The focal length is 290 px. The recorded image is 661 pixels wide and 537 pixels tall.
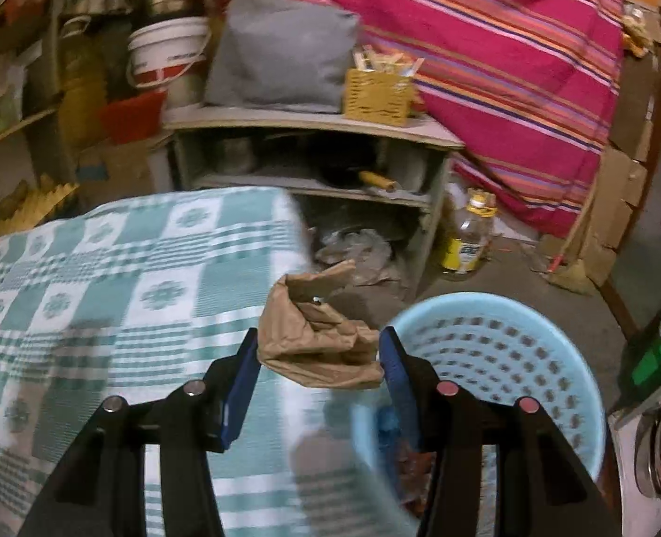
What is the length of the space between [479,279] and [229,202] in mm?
1015

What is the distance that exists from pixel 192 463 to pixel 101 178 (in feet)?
2.88

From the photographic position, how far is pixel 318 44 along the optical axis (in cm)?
55.3

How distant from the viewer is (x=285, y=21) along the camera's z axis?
0.53m

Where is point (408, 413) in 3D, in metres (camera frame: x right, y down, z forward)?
(0.023, 0.042, 0.075)

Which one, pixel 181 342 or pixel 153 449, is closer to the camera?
pixel 153 449

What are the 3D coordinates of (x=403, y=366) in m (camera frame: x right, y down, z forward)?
(0.024, 0.032, 0.089)

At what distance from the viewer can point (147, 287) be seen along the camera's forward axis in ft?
0.89

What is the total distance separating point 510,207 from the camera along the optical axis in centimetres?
109.4

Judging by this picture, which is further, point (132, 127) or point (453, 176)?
point (453, 176)

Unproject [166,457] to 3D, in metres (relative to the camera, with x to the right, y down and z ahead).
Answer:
(-0.035, 0.042, 0.046)

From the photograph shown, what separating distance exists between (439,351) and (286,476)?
216 mm

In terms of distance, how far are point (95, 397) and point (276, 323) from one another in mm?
208

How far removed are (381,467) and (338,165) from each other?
70.5 centimetres

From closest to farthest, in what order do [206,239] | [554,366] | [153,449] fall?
[153,449]
[554,366]
[206,239]

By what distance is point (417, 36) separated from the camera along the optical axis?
0.68 m

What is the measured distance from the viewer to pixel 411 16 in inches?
25.20

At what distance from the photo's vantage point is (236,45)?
58.9cm

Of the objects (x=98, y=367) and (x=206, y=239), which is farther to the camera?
(x=206, y=239)

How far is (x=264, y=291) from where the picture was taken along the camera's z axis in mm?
277

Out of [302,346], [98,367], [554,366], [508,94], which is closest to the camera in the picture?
[302,346]

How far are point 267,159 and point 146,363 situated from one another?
31.74 inches

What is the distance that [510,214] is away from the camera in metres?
1.18
